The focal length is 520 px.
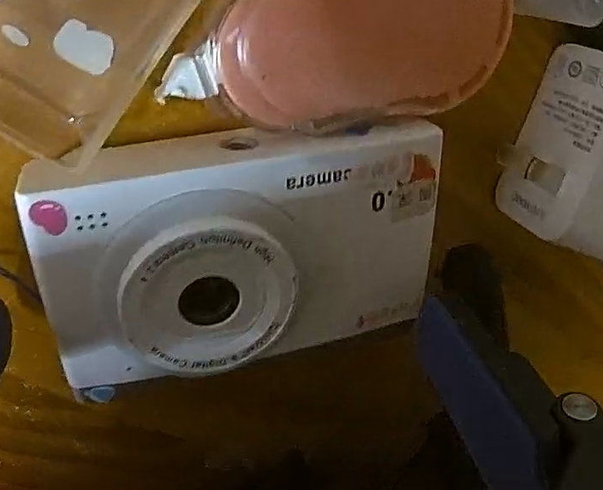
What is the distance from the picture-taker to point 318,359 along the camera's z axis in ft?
0.564

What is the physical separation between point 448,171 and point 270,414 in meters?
0.101

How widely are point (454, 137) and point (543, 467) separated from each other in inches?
4.10

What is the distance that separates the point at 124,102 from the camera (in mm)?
109

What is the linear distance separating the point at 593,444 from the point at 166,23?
0.117 m

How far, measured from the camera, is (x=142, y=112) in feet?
0.373

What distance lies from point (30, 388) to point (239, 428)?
7.3cm

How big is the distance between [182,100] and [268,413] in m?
0.114

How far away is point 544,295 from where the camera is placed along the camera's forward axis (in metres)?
0.210

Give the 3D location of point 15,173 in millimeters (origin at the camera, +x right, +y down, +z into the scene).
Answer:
(-66, -15, 108)

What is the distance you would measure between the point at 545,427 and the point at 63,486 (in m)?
0.166

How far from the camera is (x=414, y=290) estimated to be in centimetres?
15.5

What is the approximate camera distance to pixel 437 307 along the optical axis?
0.119 meters

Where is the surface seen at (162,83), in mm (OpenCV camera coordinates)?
(-31, -36, 111)

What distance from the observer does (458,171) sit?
0.515ft

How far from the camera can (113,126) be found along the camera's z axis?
11.3 cm

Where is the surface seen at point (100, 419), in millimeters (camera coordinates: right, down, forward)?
(-62, 59, 155)

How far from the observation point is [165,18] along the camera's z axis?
0.103 m
